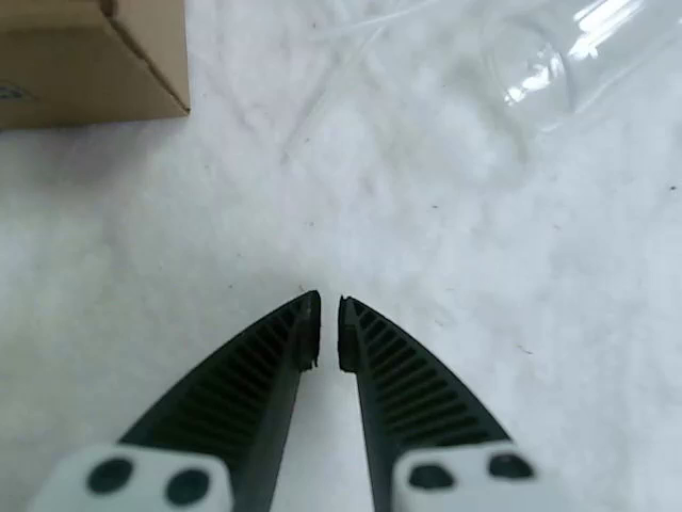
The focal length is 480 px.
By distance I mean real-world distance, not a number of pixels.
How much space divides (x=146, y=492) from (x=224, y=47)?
15.0 cm

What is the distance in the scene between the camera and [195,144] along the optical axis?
0.554ft

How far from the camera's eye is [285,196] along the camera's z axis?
168mm

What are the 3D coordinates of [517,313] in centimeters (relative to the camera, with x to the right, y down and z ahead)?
(6.0, 2.0, 17.2)

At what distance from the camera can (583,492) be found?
16.8 cm

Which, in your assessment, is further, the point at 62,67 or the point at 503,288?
the point at 503,288

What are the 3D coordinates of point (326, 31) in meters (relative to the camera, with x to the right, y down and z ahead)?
(-0.008, -0.081, 0.174)

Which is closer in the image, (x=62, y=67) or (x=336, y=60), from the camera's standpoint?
(x=62, y=67)

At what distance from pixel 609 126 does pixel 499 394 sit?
106 millimetres

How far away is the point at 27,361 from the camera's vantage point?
0.156m

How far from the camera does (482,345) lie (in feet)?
0.559

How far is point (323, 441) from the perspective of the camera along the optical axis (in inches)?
6.52

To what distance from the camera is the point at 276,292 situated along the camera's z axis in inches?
6.51

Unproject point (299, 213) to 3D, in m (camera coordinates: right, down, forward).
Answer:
(-0.017, -0.015, 0.168)

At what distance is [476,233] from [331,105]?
0.069 metres

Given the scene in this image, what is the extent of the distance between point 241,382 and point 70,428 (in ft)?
0.307

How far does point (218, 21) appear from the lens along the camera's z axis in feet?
0.569

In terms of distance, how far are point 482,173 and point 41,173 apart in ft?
0.502

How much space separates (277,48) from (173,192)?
0.210 feet

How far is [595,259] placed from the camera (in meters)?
0.175

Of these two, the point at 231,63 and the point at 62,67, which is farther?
the point at 231,63
